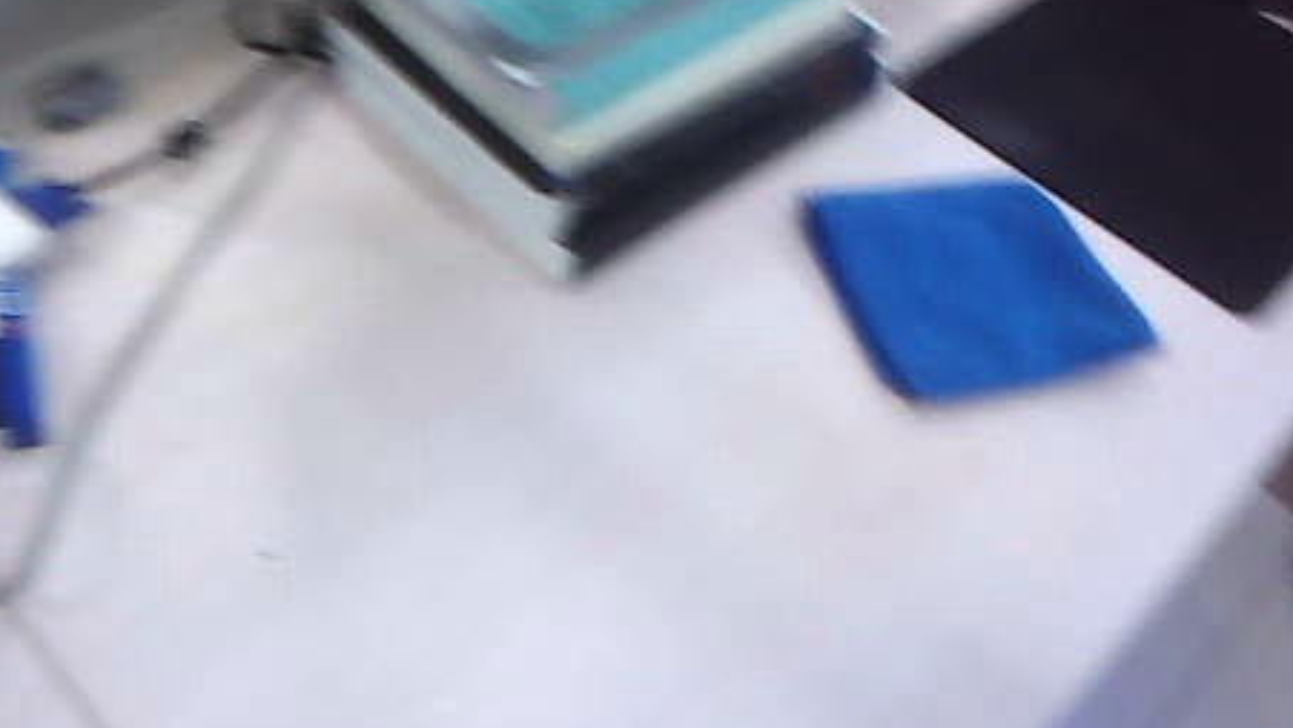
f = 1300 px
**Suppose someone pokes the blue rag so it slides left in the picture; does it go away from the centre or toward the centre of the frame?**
Toward the centre

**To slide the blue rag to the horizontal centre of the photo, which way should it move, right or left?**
Left

